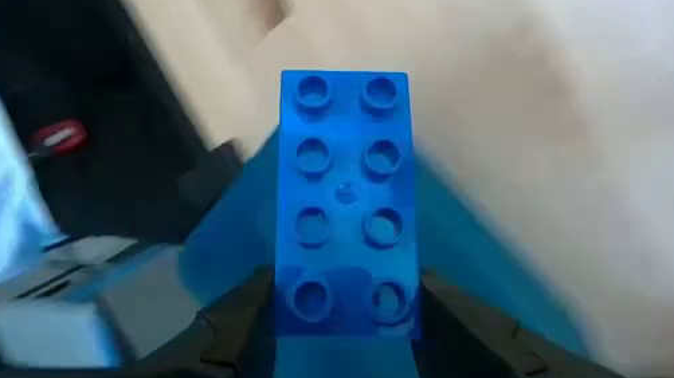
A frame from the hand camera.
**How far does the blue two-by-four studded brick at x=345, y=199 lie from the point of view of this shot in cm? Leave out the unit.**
9.9

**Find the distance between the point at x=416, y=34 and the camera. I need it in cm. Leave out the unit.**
20.8

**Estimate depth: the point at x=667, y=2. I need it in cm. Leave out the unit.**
17.1

